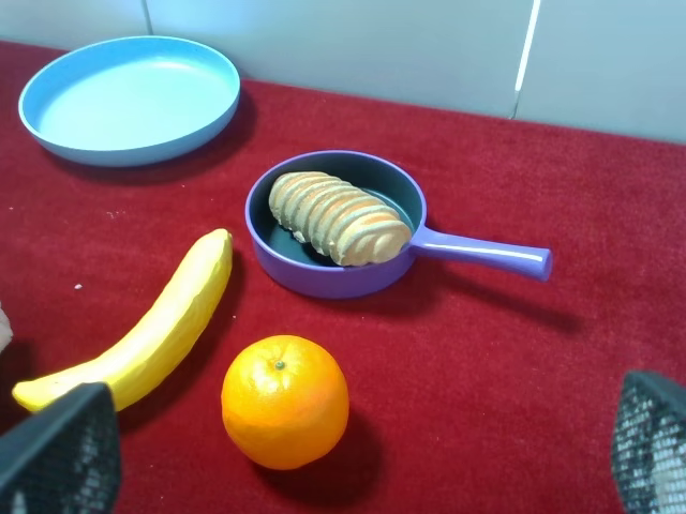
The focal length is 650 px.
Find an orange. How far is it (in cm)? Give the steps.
Location: (284, 390)
Edge pixels: (258, 342), (310, 460)
Apparent size = sqrt((310 - 258)^2 + (460 - 342)^2) = 129 px
Physical size ≈ 7.5 cm
Distance = focal length * physical size / apparent size = 650 * 7.5 / 129 = 37.8 cm
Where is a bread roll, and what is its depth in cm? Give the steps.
Location: (348, 225)
Edge pixels: (318, 252), (355, 187)
Apparent size = sqrt((355 - 318)^2 + (252 - 187)^2) = 75 px
Physical size ≈ 5.8 cm
Distance = focal length * physical size / apparent size = 650 * 5.8 / 75 = 50.3 cm
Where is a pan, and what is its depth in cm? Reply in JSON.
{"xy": [289, 261], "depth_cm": 47.6}
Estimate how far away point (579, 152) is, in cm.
62.8
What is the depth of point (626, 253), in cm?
53.6
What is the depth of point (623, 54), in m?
0.613
